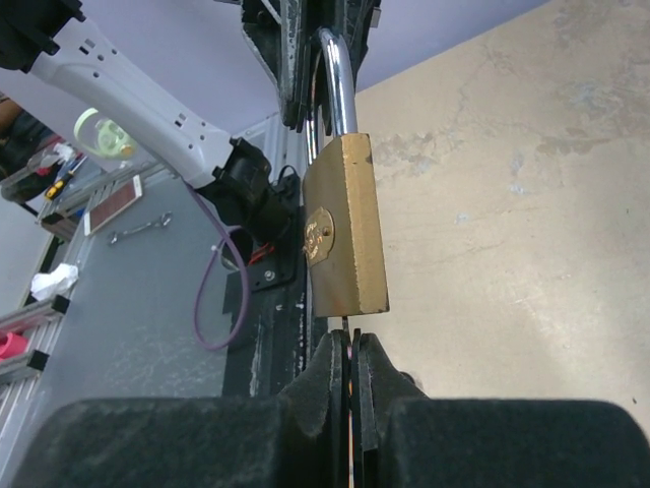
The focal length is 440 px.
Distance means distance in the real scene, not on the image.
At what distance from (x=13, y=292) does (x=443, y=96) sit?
2709 millimetres

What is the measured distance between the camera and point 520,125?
0.534m

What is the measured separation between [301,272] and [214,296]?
0.146 m

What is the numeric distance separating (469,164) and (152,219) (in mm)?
601

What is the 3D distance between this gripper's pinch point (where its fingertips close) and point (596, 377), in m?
0.304

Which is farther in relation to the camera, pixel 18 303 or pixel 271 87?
pixel 18 303

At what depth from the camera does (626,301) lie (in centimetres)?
36.4

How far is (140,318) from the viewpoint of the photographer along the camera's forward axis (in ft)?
2.315

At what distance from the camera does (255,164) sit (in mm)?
564

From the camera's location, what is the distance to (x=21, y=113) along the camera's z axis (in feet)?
4.287

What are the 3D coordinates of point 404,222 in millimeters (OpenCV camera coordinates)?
(100, -27, 546)

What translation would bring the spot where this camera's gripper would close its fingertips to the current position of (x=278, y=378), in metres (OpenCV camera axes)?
(-0.061, 0.117, 0.366)

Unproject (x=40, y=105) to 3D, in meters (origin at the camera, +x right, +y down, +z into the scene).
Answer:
(-0.584, -0.285, 0.949)

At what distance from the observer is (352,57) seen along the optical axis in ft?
0.639

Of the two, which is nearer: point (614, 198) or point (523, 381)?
point (523, 381)

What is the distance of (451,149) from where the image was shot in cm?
57.2

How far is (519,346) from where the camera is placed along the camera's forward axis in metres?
0.392

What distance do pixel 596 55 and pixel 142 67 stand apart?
70.3 cm

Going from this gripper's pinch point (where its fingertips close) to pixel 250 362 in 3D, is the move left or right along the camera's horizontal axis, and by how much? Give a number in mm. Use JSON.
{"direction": "left", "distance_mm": 98}

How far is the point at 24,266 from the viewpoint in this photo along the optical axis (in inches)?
103.05

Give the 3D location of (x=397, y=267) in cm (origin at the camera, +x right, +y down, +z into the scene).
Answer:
(8.6, 2.8, 51.5)

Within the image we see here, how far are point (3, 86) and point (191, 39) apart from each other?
481mm

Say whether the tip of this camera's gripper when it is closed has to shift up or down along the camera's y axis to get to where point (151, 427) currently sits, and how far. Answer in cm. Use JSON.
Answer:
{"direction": "up", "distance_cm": 2.4}

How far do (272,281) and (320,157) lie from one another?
1.536 ft

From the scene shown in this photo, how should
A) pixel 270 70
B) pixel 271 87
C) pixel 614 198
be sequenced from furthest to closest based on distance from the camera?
pixel 271 87, pixel 614 198, pixel 270 70

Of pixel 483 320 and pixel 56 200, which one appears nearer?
pixel 483 320

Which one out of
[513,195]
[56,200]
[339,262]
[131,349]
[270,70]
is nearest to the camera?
[339,262]
